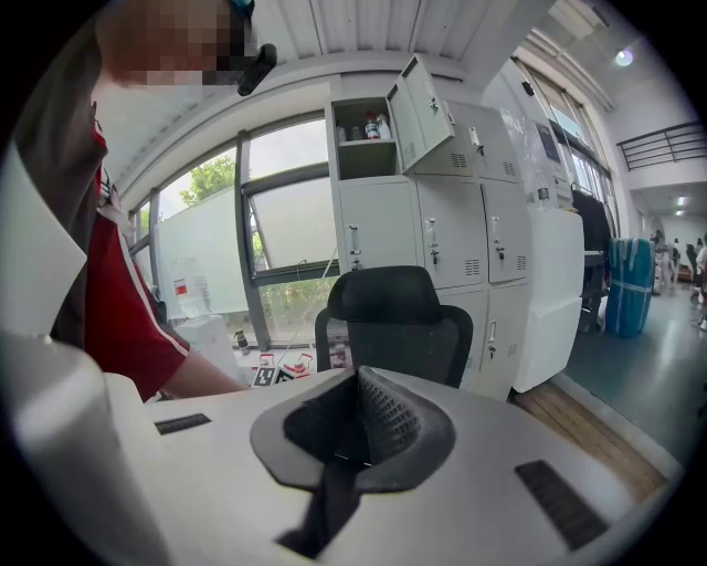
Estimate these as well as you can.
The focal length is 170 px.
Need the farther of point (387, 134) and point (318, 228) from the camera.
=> point (318, 228)
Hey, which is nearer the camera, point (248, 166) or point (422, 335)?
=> point (422, 335)
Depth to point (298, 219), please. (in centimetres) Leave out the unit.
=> 139.2
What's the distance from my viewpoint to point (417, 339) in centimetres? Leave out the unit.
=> 48.9
